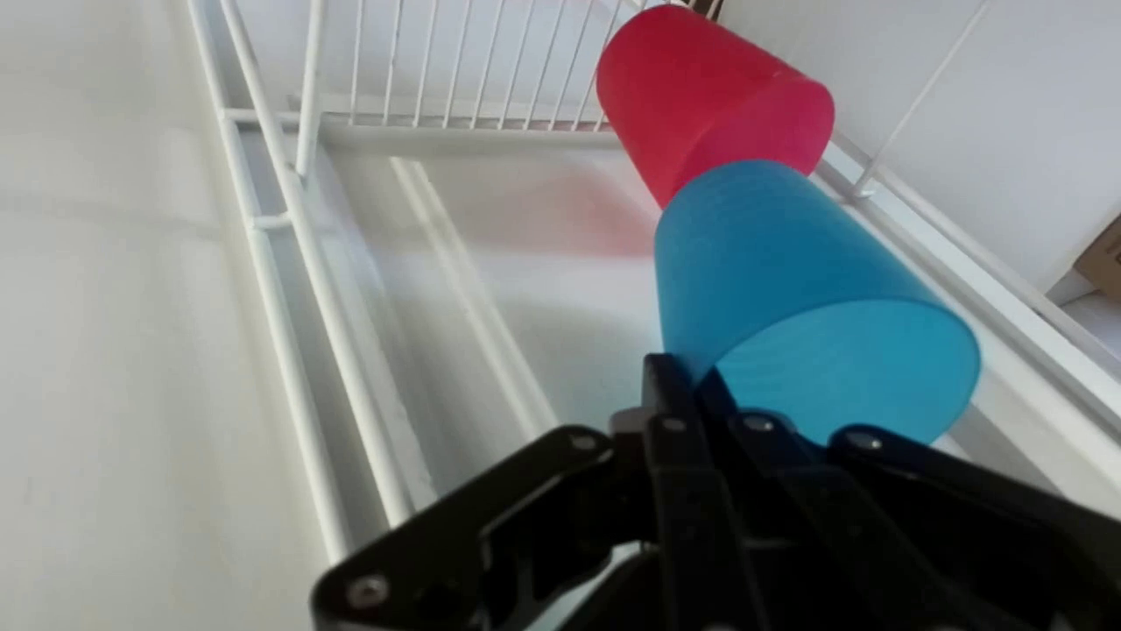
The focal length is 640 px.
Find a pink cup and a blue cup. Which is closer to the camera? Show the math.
Pink cup: at (701, 97), depth ≈ 23.2 cm
Blue cup: at (788, 255), depth ≈ 14.9 cm
Comparison: 14.9 < 23.2
Answer: blue cup
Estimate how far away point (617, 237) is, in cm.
27.6
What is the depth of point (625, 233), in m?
0.279
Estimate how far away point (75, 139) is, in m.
0.217
